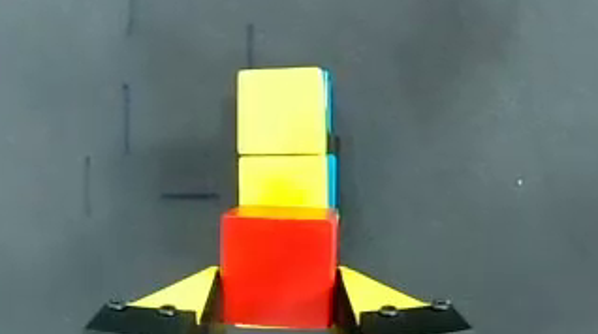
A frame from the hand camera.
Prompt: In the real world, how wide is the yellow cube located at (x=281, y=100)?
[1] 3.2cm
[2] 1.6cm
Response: 1

